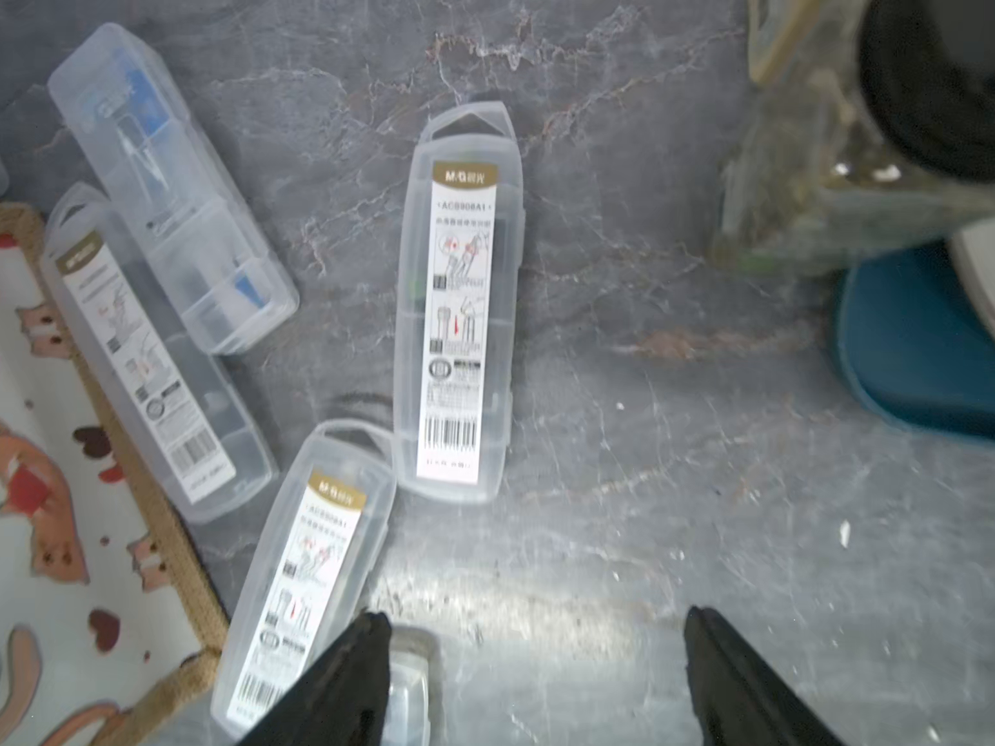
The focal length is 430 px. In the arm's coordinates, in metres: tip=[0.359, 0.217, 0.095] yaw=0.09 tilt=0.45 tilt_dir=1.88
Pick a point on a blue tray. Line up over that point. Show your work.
Blue tray: pixel (922, 363)
Spot straight below the gripper: (563, 510)
Offset right in the image ≈ 0.131 m
Offset up in the image ≈ 0.057 m
Image right, in the arm's axes = (cos(yaw), sin(yaw)) = (cos(0.09), sin(0.09)) = (0.996, 0.090)
Image up, in the arm's axes = (-sin(yaw), cos(yaw)) = (-0.090, 0.996)
Move = offset right * image right + offset up * image up = 0.131 * (0.996, 0.090) + 0.057 * (-0.090, 0.996) = (0.125, 0.069) m
New position = tip + move = (0.359, 0.217) + (0.125, 0.069) = (0.484, 0.286) m
Length of the move = sqrt(0.125^2 + 0.069^2) = 0.143 m
Lined up before the move (within 0.02 m)? 0.143 >= 0.02, so no
